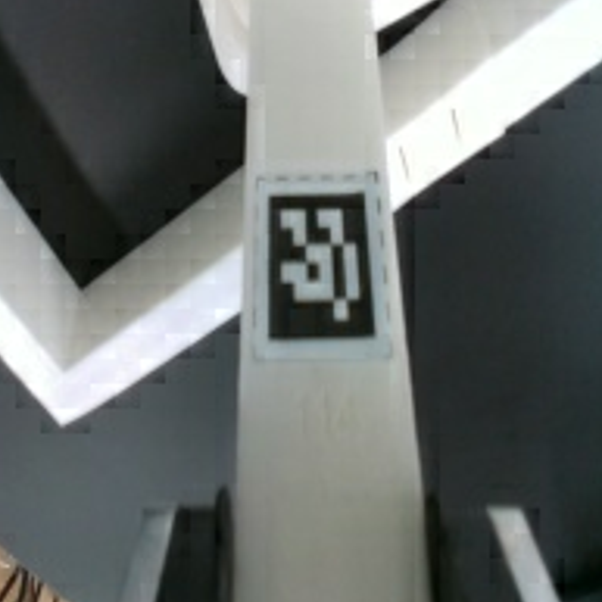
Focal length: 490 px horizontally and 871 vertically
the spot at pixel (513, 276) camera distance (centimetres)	26
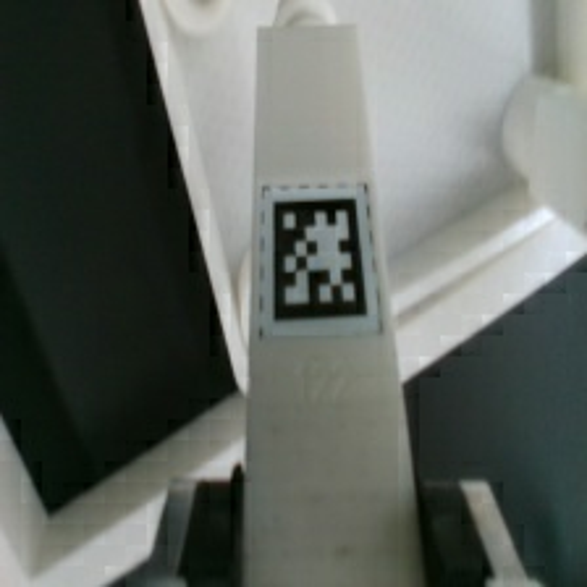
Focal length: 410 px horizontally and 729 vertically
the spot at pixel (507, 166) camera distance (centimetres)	25
